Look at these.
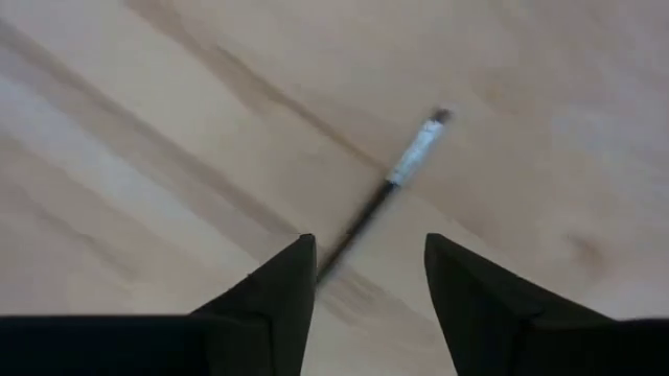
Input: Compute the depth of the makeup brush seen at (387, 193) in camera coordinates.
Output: I'd say 152 millimeters.
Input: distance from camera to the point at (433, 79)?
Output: That's 138 millimeters.
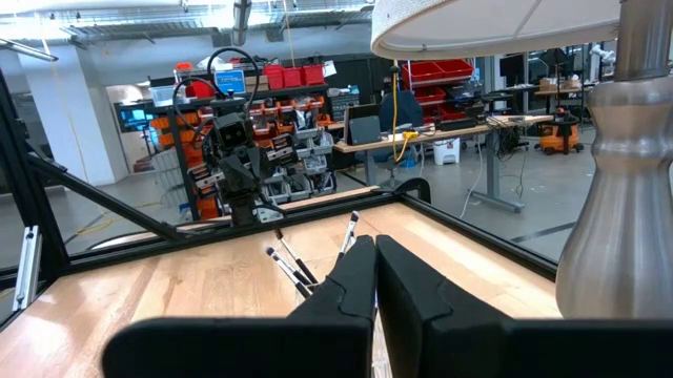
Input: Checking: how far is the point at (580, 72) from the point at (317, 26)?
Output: 4158 millimeters
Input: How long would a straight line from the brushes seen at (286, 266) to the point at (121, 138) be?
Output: approx 5540 millimeters
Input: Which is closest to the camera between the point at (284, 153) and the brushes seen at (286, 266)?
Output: That's the brushes seen at (286, 266).
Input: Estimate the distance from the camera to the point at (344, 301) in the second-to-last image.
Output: Approximately 168 millimeters.
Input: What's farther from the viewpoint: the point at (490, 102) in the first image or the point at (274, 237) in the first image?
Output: The point at (274, 237) in the first image sits farther back.
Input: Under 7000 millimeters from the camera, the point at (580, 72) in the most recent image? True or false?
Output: True.
